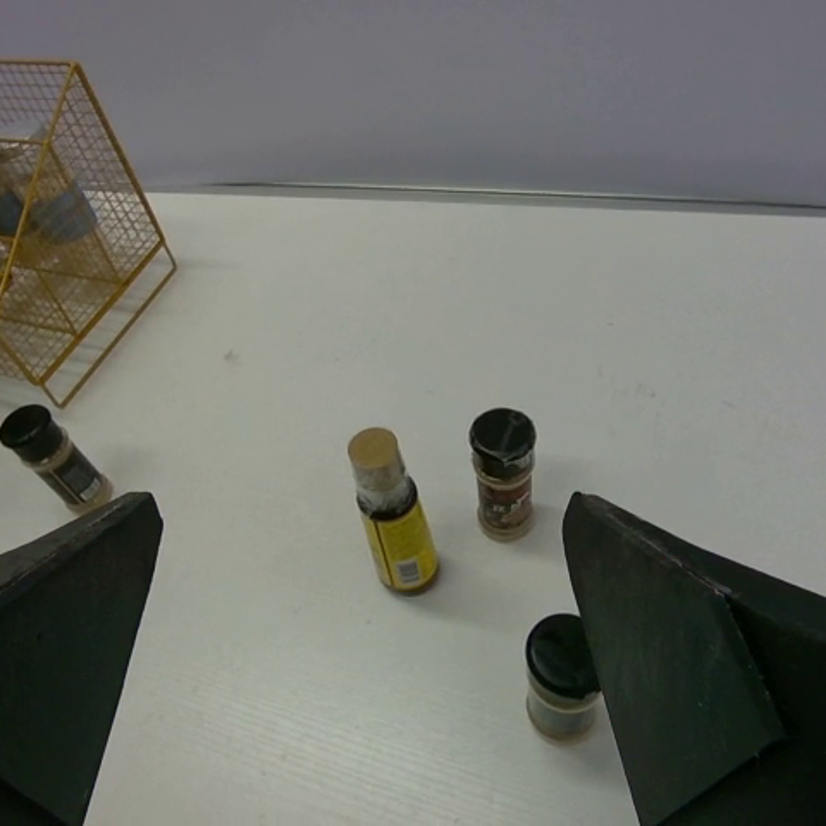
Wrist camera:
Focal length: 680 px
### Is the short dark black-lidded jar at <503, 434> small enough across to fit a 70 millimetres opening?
yep

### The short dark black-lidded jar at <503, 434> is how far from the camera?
about 414 millimetres

